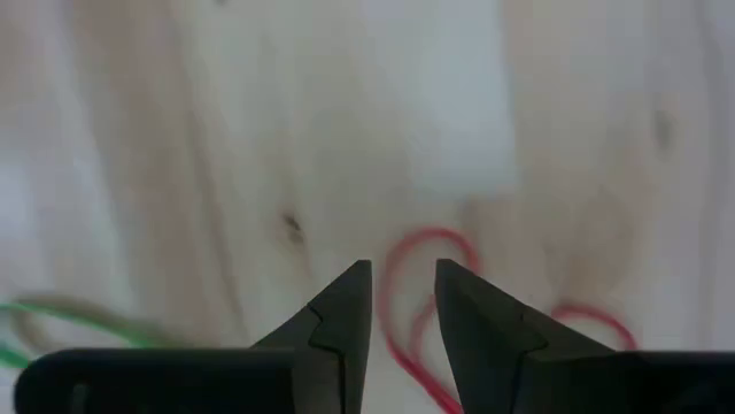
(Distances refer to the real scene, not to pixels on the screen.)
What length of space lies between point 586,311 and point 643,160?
0.168 ft

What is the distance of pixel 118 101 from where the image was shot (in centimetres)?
11.7

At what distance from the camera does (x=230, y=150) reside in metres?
0.118

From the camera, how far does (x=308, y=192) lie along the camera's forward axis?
0.119 metres

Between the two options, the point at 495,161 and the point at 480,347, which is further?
the point at 495,161

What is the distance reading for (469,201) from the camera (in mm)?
118

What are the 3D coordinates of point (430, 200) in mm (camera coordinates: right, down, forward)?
(19, -3, 118)

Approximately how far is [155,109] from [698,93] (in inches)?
6.61

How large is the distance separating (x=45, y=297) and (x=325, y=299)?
0.112 m

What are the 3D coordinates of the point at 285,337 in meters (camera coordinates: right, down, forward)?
(-0.014, 0.021, 0.062)

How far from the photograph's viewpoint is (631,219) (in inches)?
4.63

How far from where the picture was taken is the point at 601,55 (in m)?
0.112

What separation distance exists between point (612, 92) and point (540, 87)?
0.022 m

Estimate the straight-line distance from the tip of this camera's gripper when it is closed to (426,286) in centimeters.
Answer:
1.6

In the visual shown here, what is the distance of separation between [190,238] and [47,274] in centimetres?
5.1

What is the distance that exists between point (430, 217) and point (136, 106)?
0.099 m

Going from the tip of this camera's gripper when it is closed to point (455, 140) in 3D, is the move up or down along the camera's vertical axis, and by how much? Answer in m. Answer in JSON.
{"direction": "up", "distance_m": 0.040}

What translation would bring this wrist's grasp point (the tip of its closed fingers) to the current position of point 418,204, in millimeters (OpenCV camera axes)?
(5, -20, 9)

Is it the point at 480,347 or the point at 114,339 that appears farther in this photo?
the point at 114,339

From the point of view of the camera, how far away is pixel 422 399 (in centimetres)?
12.7

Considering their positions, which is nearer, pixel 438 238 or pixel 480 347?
pixel 480 347

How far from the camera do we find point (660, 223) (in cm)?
11.8

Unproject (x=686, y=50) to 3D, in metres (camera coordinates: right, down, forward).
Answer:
(0.095, -0.048, 0.111)

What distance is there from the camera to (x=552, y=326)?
6.7 centimetres

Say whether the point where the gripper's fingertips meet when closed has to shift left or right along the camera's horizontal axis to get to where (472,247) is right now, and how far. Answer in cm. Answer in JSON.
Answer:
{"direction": "right", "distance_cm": 2.3}
